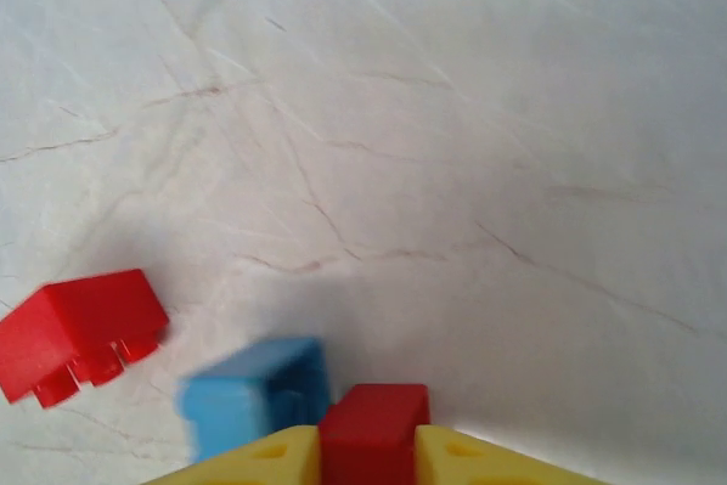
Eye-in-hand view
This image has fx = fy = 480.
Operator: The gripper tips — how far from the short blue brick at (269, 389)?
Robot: roughly 1.0 in
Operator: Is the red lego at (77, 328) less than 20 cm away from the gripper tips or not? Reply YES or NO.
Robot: YES
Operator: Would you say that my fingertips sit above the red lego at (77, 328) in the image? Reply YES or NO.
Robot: NO
